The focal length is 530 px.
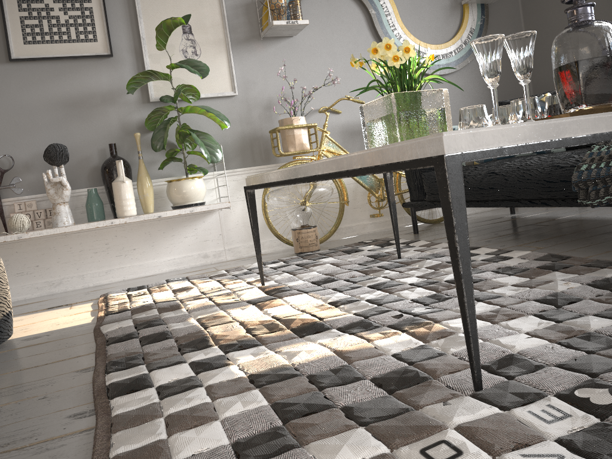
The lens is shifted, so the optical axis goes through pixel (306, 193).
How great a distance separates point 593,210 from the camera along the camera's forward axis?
342 cm

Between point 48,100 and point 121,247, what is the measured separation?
99 cm

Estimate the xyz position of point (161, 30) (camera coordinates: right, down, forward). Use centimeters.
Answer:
(-86, -97, 317)

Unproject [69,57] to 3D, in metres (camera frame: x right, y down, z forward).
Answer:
(-1.43, -0.82, 3.21)

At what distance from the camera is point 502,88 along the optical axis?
14.5ft

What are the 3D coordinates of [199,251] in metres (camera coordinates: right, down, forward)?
(-0.70, 0.38, 3.49)

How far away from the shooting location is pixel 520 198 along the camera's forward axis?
2524 millimetres

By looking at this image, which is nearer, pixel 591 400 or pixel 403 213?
pixel 591 400

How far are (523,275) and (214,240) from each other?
7.07 ft

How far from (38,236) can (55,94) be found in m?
0.86

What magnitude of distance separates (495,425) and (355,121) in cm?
323

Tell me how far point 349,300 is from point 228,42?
7.65 ft

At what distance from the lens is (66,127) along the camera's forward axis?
3.22 metres

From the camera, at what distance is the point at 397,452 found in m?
0.80

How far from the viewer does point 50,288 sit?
3.15 metres

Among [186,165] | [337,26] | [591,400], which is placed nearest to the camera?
[591,400]

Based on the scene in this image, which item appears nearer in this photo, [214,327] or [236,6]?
[214,327]

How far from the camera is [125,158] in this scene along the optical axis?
334 centimetres

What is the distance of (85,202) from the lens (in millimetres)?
3246

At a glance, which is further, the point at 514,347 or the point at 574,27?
the point at 574,27

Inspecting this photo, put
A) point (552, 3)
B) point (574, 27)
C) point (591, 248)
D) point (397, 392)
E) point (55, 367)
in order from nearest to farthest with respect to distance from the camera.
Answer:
point (397, 392)
point (574, 27)
point (55, 367)
point (591, 248)
point (552, 3)

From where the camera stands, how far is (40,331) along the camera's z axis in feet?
7.05

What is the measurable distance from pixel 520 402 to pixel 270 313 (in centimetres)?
104
